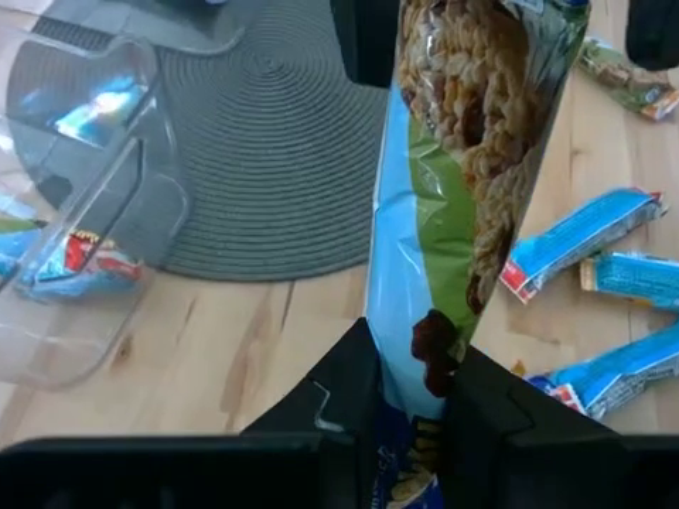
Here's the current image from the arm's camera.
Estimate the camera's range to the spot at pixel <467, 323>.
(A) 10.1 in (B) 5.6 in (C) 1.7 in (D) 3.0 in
(D) 3.0 in
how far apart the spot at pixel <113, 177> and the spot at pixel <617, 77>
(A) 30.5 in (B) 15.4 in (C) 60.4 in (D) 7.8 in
(B) 15.4 in
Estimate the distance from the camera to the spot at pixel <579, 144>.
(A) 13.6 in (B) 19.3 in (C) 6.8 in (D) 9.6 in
(A) 13.6 in
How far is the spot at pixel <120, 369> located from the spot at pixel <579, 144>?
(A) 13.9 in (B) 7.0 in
(A) 13.9 in
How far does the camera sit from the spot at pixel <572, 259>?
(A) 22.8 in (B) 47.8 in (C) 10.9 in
(C) 10.9 in
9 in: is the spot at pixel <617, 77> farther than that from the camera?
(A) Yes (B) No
(A) Yes
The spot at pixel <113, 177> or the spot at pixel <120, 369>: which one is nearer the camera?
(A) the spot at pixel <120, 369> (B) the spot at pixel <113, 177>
(A) the spot at pixel <120, 369>
